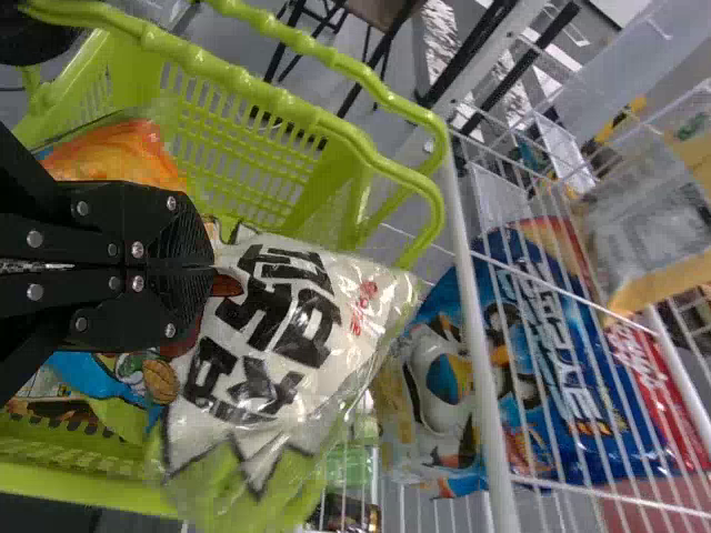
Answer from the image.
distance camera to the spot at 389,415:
51 centimeters
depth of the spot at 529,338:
43 centimeters
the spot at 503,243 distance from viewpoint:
47 centimeters
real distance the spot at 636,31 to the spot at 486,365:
240 centimeters
